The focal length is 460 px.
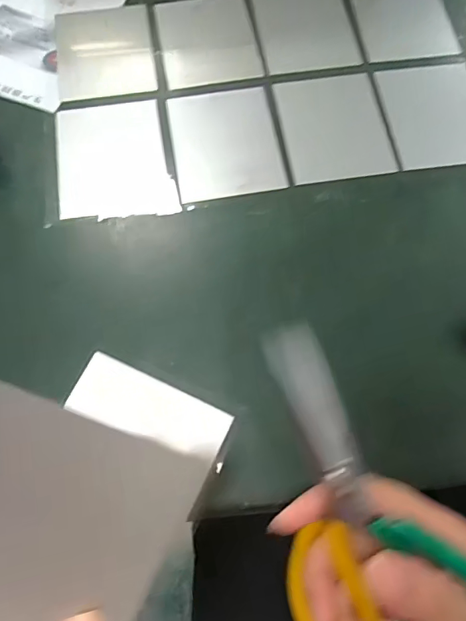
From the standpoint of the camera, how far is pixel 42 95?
37.3 centimetres

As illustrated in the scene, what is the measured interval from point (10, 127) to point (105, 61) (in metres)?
0.10

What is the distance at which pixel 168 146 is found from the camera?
1.174ft

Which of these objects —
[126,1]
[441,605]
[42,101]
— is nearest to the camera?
[441,605]

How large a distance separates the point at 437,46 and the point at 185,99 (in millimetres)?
216

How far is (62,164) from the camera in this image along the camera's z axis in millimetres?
350

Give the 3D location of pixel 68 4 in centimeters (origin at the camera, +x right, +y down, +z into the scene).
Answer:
(-14.6, -27.1, 40.6)

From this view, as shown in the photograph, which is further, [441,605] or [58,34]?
[58,34]

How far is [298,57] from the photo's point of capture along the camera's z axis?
385mm

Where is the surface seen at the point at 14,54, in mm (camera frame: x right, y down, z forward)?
(-182, -213, 383)

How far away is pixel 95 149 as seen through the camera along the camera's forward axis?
0.36 metres

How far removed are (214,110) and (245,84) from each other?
0.04 m

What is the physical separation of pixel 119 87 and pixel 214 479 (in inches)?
12.36

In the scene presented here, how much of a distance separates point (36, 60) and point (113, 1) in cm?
9.1

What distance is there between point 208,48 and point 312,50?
0.293 feet

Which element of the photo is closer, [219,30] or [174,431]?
[174,431]

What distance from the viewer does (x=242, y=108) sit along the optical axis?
368 mm

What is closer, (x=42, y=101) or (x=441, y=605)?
(x=441, y=605)

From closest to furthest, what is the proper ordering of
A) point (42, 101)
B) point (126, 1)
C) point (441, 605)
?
point (441, 605)
point (42, 101)
point (126, 1)

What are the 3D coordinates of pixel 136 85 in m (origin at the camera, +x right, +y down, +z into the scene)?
(-0.080, -0.185, 0.377)

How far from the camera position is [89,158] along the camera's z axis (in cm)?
35.4

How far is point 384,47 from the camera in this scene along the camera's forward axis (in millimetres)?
384

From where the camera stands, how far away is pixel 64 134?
0.36 metres
